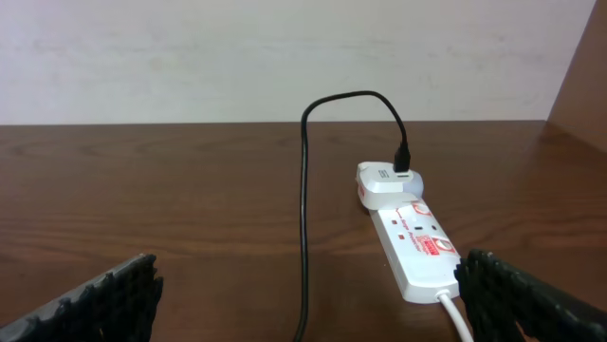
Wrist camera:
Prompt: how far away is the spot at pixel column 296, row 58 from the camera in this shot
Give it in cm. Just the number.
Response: 55.6

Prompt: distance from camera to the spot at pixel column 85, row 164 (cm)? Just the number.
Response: 47.5

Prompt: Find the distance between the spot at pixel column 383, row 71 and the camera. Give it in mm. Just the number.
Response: 576

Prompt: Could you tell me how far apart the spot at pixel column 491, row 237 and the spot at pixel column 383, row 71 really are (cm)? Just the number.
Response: 35.3

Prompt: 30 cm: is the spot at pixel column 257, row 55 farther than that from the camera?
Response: yep

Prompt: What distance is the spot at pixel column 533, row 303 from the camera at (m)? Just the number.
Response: 0.063

